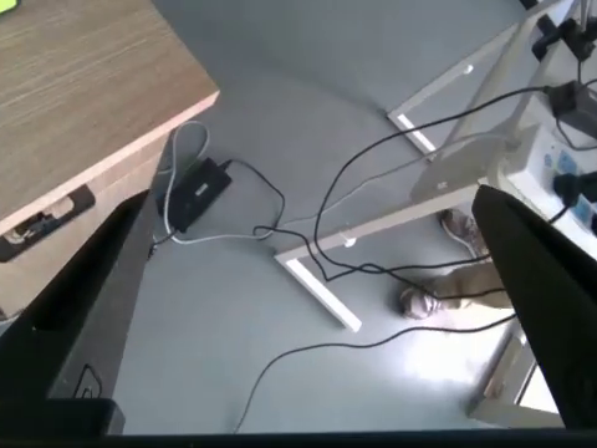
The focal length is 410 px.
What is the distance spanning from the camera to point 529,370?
52.09 inches

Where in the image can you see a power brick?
(202, 193)

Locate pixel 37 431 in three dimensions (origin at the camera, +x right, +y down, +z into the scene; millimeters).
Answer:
(-38, 30, 57)

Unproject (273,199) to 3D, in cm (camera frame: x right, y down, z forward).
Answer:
(-7.4, -6.8, 114.2)

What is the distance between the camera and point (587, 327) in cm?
7.9

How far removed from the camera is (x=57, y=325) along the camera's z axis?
0.07 meters

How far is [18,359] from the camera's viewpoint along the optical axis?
0.217 feet

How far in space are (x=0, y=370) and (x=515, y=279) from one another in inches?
4.35

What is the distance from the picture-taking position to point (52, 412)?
0.192 feet

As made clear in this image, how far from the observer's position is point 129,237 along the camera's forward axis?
103 millimetres

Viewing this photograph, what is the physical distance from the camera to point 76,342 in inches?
2.79

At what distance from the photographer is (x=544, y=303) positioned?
9.3 cm

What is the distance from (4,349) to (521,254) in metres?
0.11
